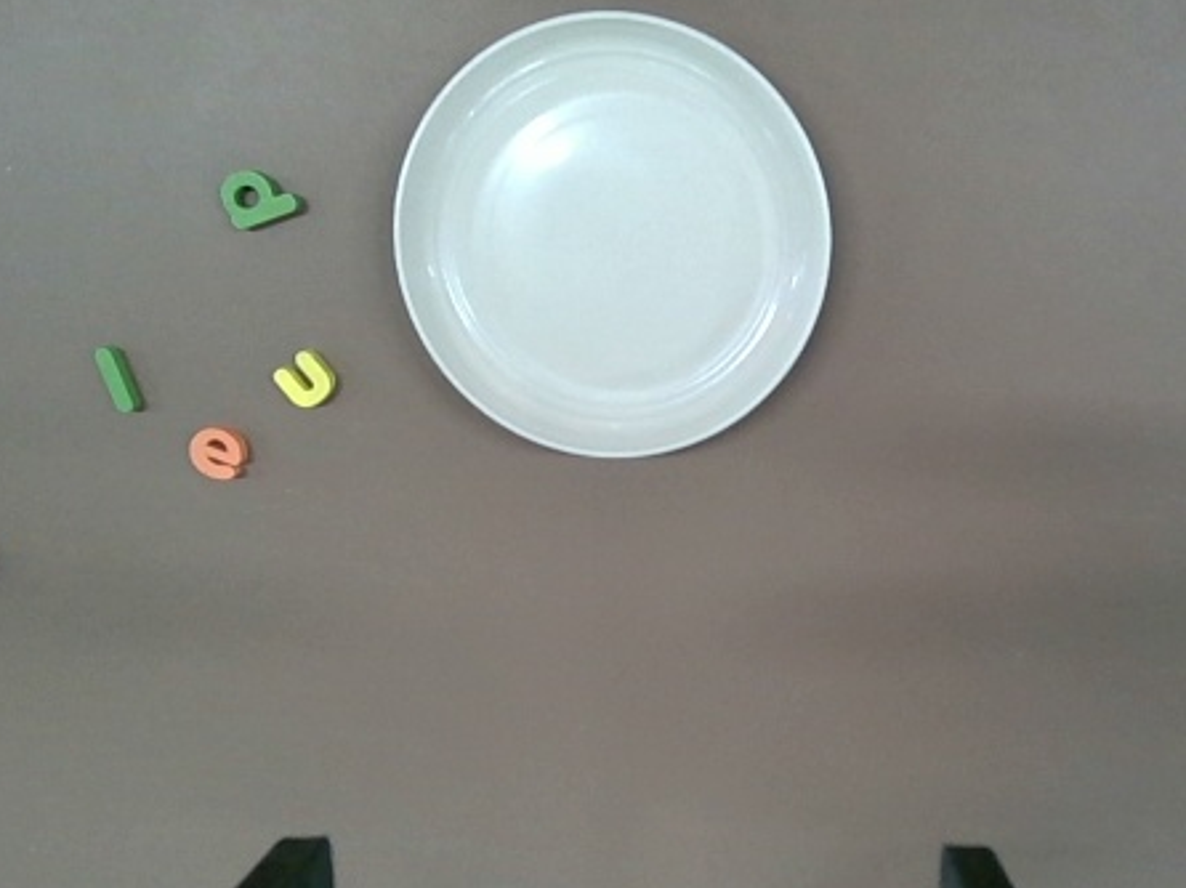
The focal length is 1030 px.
The photo places the beige plate @ (610, 235) at a depth of 0.488 meters.
The beige plate @ (610, 235) measures 0.199 meters across.
